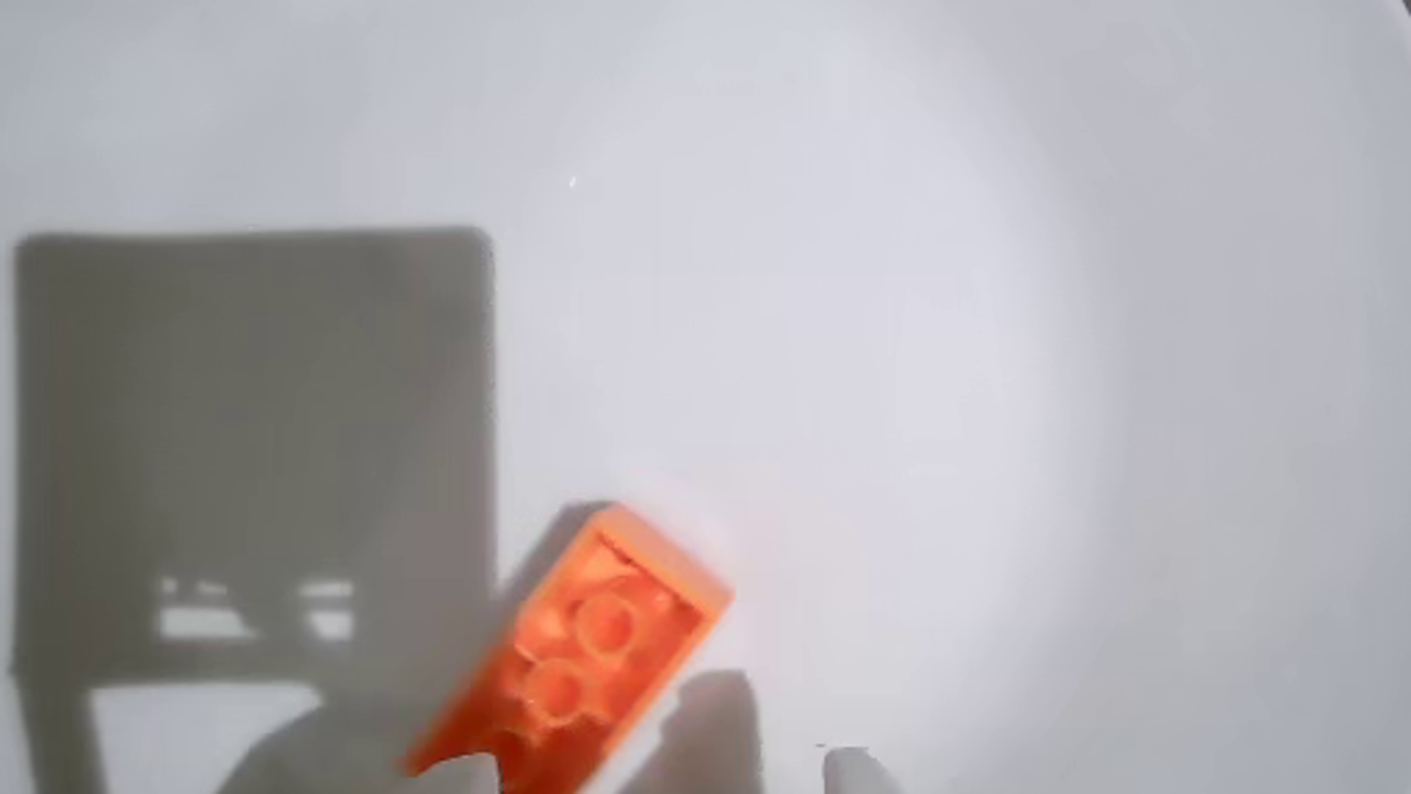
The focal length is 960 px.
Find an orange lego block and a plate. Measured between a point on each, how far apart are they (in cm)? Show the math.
Orange lego block: pixel (574, 670), depth ≈ 11.5 cm
Plate: pixel (1055, 131), depth ≈ 12.0 cm
Gap in the image plane ≈ 8.9 cm
Depth gap = 12.0 − 11.5 = 0.5 cm
Distance = √(gap in the image plane² + depth gap²) = √(8.9² + 0.5²) = 8.9 cm
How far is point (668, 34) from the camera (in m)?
0.13
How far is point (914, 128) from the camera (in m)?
0.12
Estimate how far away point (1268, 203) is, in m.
0.11
